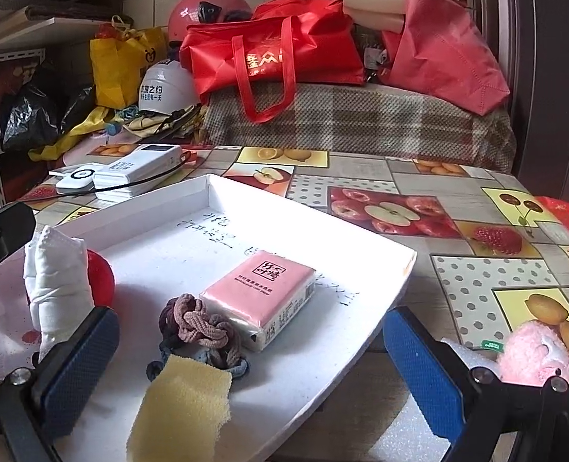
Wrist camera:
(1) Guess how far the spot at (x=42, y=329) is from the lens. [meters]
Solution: 0.128 meters or so.
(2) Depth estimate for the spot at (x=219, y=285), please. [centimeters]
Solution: Maybe 20.5 centimeters.
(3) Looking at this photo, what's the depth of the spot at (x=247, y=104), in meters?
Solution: 0.638 meters from the camera.
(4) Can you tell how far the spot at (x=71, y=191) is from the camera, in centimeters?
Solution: About 38.1 centimeters.
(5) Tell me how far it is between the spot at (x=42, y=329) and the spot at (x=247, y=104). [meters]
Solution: It's about 0.607 meters.
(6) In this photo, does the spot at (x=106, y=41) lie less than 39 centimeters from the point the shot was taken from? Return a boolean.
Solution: False
